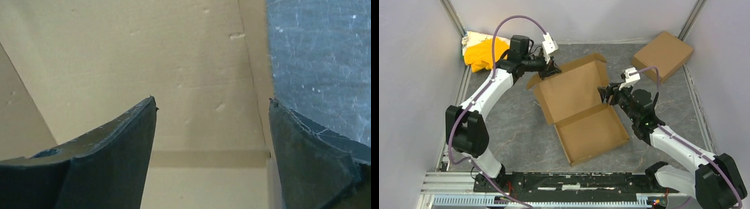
The horizontal offset in the image from the tool tip to the paper box at (135, 33) is 6 cm left.
Depth-wise, along the approach, the paper box at (135, 33) lies in front of the fingers by 8 cm.
